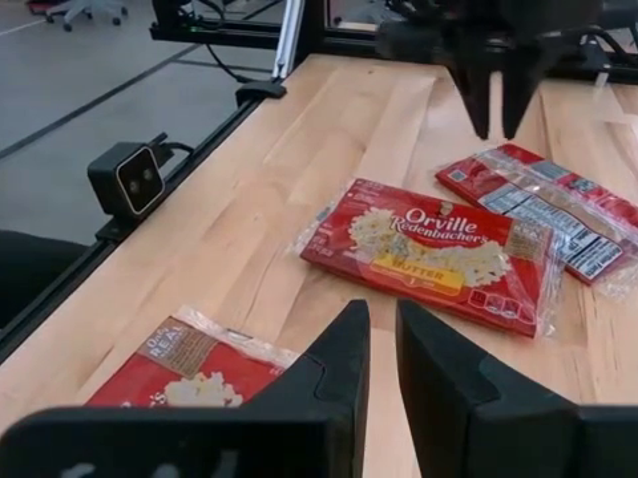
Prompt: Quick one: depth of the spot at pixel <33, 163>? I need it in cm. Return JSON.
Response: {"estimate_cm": 199.7}

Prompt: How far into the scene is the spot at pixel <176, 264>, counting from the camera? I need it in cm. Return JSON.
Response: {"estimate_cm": 31.9}

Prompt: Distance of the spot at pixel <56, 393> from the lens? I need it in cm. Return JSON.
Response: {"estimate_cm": 24.4}

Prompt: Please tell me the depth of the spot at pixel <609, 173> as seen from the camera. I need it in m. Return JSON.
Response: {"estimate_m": 0.395}

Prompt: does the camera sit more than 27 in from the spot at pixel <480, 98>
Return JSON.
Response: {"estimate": false}

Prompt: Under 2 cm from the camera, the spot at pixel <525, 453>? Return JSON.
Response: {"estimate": false}

